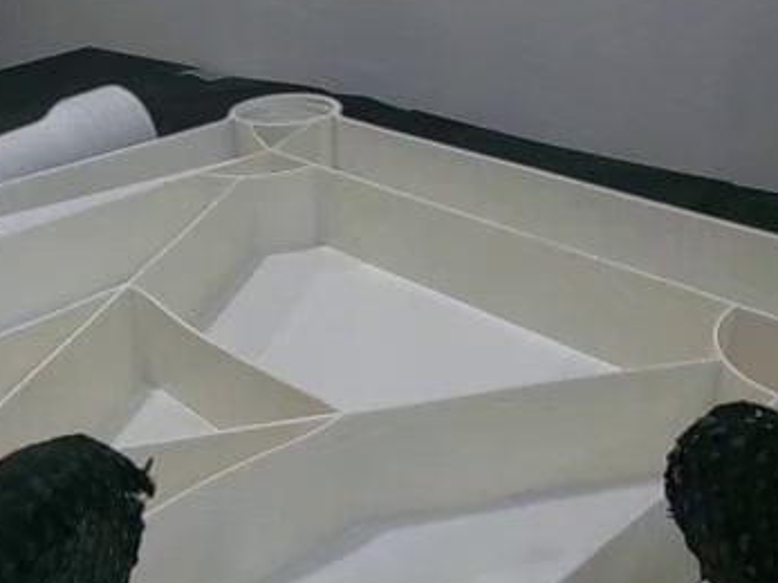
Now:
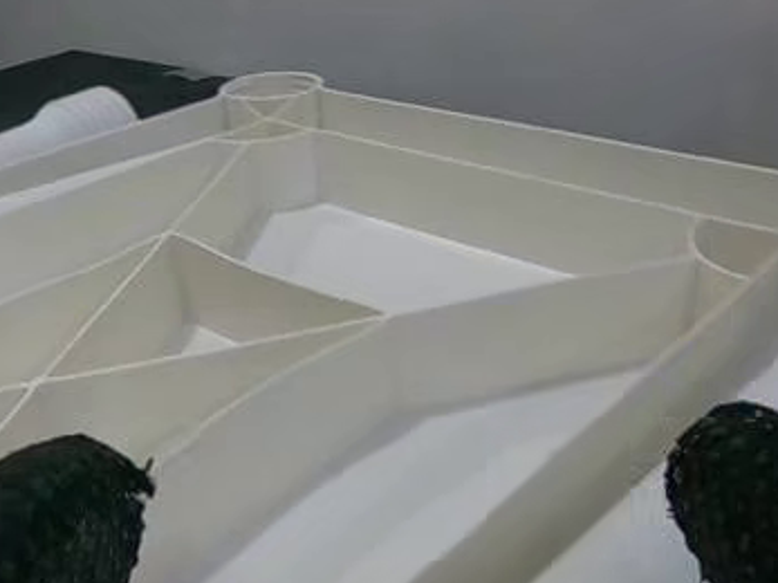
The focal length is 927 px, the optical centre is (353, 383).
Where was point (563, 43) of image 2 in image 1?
[600, 74]
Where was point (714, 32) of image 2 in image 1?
[764, 71]
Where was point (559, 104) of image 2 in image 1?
[592, 138]
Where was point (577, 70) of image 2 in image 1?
[613, 103]
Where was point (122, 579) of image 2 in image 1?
on the gripper
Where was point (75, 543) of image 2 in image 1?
on the gripper
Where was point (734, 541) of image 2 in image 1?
on the gripper
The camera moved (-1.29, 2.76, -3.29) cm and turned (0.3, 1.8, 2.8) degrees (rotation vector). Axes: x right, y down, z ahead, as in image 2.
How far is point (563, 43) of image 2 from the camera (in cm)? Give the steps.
Same point in image 1: (600, 74)
Lens distortion: small
Corrected for the turn = (600, 74) rotated by (-0.3, -1.8, -2.8) degrees = (554, 71)
Shift in y = 71 - 43 = 28 px
Pixels from centre = 71 - 383 = -312 px
Depth = (focal length * move down - pixels from centre * move ahead) / shift = (927 * 2.76 - (-312) * (-3.29)) / 28 = (2558.52 - 1026.48) / 28 = 1532.04 / 28 = 54.7 cm
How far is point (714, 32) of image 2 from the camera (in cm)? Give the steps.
Same point in image 1: (764, 71)
Lens distortion: small
Corrected for the turn = (764, 71) rotated by (-0.3, -1.8, -2.8) degrees = (714, 62)
Shift in y = 62 - 32 = 30 px
Pixels from centre = 62 - 383 = -321 px
Depth = (focal length * move down - pixels from centre * move ahead) / shift = (927 * 2.76 - (-321) * (-3.29)) / 30 = (2558.52 - 1056.09) / 30 = 1502.43 / 30 = 50.1 cm
